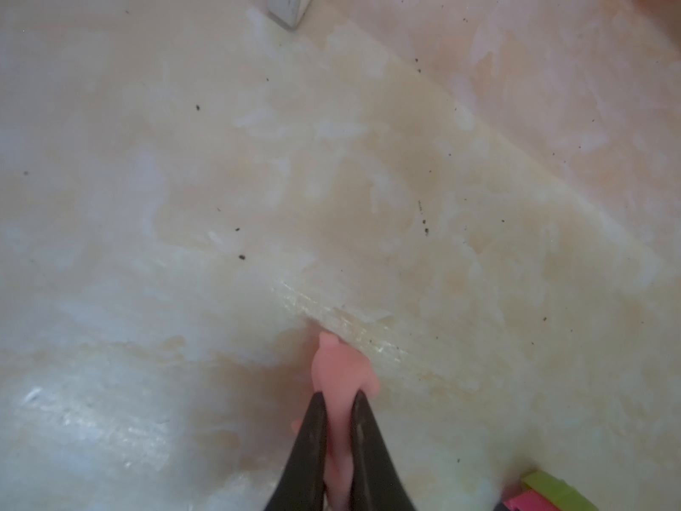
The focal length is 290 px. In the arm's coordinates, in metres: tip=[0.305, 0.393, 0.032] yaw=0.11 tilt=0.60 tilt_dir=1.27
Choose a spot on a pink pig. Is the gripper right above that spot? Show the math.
Pink pig: at (343, 370)
Going straight down, the gripper lands at: (322, 384)
Gap right in the picture ≈ 0.004 m
Gap up in the picture ≈ 0.010 m
Picture right, in the arm's axes = (cos(yaw), sin(yaw)) = (cos(0.11), sin(0.11)) = (0.994, 0.110)
Picture up, in the arm's axes = (-sin(yaw), cos(yaw)) = (-0.110, 0.994)
Move = gap right × picture right + gap up × picture up = 0.004 × (0.994, 0.110) + 0.010 × (-0.110, 0.994) = (0.003, 0.010) m
Goal = tip + move = (0.305, 0.393) + (0.003, 0.010) = (0.308, 0.403) m
Distance to move = √(0.003² + 0.010²) = 0.010 m
Lined up (within 0.02 m)? 0.010 < 0.02, so yes
